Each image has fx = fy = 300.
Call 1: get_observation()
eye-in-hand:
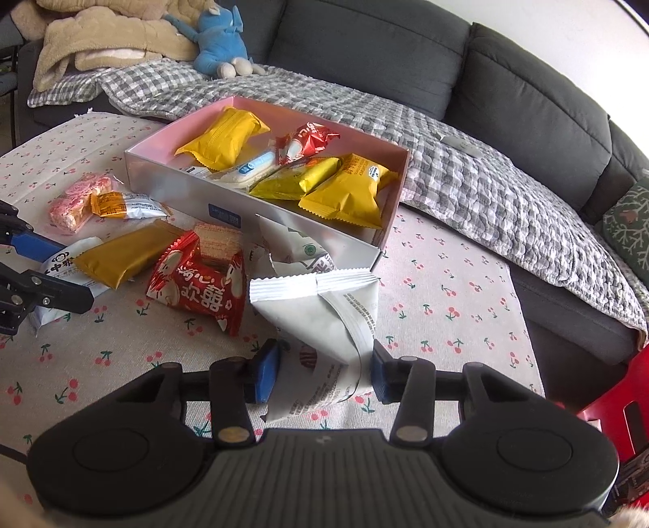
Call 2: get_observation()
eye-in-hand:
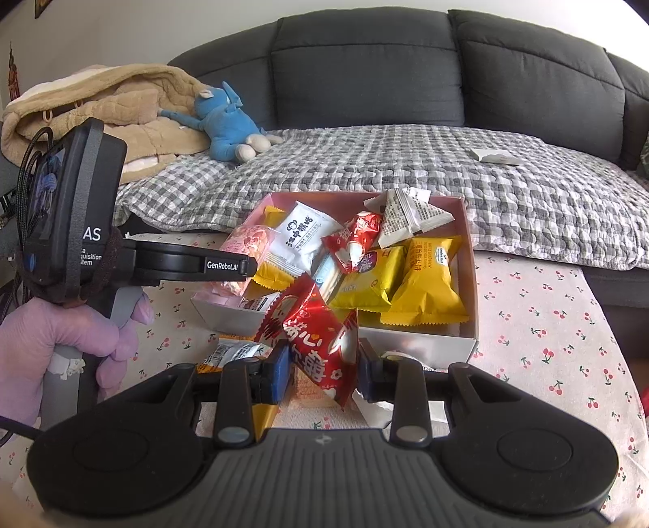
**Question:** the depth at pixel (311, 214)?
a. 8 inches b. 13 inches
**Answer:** b

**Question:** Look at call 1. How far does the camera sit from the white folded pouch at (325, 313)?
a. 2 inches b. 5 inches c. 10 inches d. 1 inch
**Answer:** b

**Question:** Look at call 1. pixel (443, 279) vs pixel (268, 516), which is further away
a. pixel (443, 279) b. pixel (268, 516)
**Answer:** a

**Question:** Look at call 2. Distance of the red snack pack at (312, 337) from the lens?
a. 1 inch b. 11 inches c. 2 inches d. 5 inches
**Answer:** d

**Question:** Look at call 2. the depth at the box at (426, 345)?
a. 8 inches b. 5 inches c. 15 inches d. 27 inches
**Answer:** a

